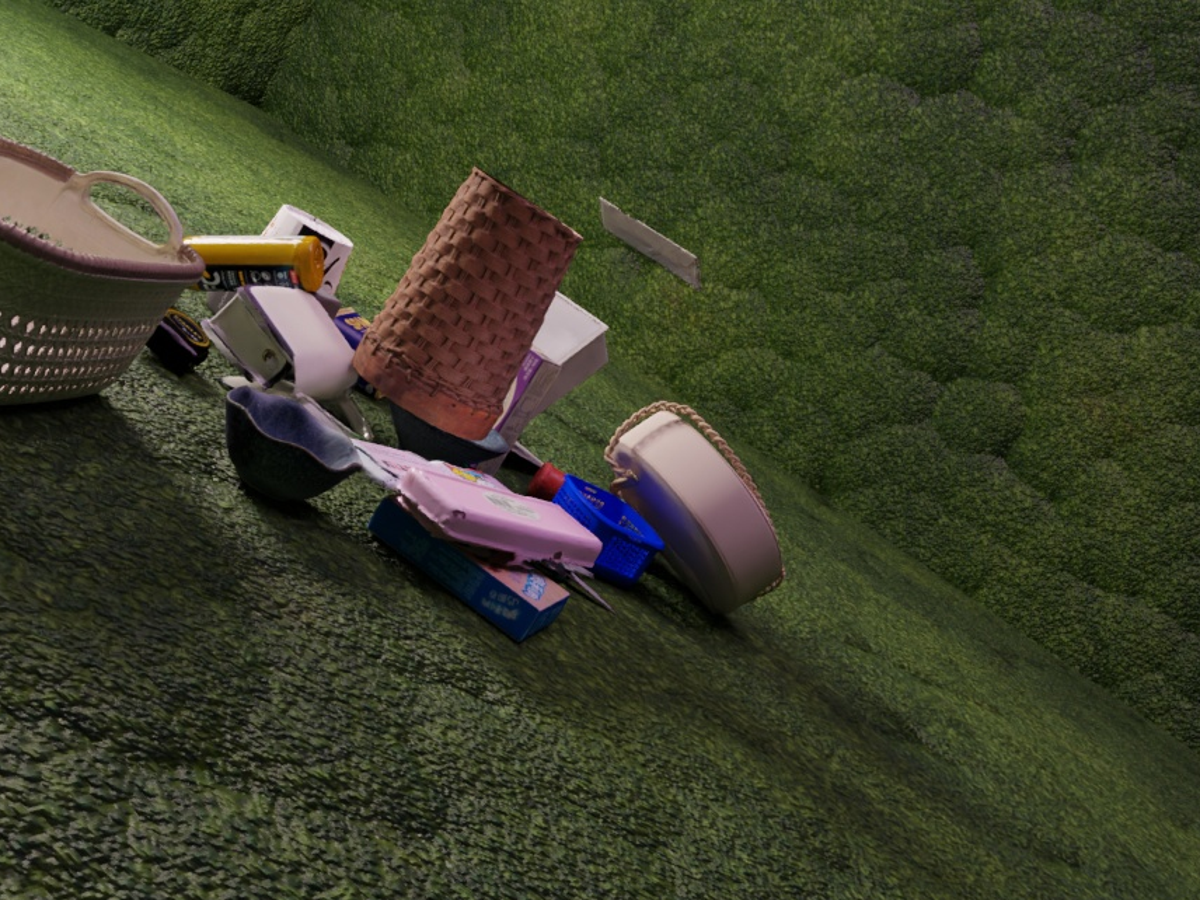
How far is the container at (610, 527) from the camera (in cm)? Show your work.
Edge pixels: (553, 496), (648, 566)
Real size parallel to the image plane ~ 11.7 cm
Apparent size = sqrt((648 - 553)**2 + (566 - 496)**2) = 118 px
Focal length ~ 1290 px
Depth = focal length * real size / apparent size = 1290 * 11.7 / 118 = 127.9 cm
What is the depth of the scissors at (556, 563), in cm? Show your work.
Edge pixels: (464, 545), (613, 609)
Real size parallel to the image plane ~ 14.7 cm
Apparent size = sqrt((613 - 464)**2 + (609 - 545)**2) = 162 px
Depth = focal length * real size / apparent size = 1290 * 14.7 / 162 = 117.1 cm
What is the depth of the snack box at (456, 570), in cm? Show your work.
Edge pixels: (370, 518), (554, 621)
Real size parallel to the image plane ~ 16.5 cm
Apparent size = sqrt((554 - 370)**2 + (621 - 518)**2) = 211 px
Depth = focal length * real size / apparent size = 1290 * 16.5 / 211 = 100.9 cm
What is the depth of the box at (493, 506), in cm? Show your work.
Edge pixels: (359, 457), (602, 546)
Real size parallel to the image plane ~ 20.8 cm
Apparent size = sqrt((602 - 359)**2 + (546 - 457)**2) = 259 px
Depth = focal length * real size / apparent size = 1290 * 20.8 / 259 = 103.6 cm
